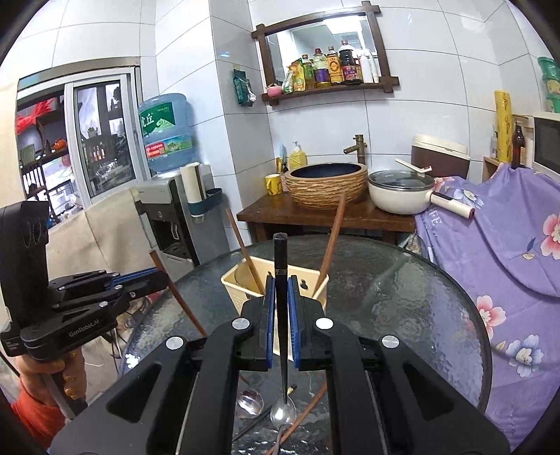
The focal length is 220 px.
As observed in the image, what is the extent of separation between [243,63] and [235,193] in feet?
2.469

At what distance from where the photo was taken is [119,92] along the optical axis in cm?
79.6

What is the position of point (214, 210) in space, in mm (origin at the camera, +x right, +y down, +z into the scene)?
(-347, -85, 1117)

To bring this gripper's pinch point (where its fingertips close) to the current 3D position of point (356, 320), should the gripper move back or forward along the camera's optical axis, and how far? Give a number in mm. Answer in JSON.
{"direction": "forward", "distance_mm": 242}

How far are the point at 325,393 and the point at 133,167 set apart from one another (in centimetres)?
131.0

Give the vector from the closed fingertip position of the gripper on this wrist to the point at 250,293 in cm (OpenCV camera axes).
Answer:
(-3.9, 5.2, 14.5)

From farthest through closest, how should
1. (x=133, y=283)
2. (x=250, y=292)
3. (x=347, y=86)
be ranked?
(x=347, y=86), (x=250, y=292), (x=133, y=283)

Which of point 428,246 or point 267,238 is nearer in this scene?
point 428,246

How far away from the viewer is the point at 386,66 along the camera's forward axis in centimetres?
76.6

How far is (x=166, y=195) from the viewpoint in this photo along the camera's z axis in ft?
2.858

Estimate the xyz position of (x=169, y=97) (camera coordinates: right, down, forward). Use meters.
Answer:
(-0.515, -0.605, 0.783)

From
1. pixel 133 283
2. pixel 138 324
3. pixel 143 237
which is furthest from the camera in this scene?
pixel 143 237

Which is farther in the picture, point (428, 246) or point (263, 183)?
point (263, 183)

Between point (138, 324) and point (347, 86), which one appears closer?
point (138, 324)

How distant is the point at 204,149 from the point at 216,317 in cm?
88.2

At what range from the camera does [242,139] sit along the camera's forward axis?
1.031 metres

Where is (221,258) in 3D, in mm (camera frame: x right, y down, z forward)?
(-186, 103, 669)

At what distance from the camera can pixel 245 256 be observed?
0.345m

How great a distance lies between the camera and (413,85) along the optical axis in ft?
2.522

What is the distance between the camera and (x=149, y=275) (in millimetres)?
155

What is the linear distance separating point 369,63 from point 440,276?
98.9 centimetres

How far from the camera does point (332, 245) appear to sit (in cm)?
27.0

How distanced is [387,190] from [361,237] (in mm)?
212

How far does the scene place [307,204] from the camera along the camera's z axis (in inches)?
35.82

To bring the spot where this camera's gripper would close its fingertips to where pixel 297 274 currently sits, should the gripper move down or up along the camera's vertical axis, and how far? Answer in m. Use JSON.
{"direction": "down", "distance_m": 0.033}

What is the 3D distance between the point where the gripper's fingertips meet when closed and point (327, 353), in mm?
65

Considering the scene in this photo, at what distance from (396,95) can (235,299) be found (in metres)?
1.165
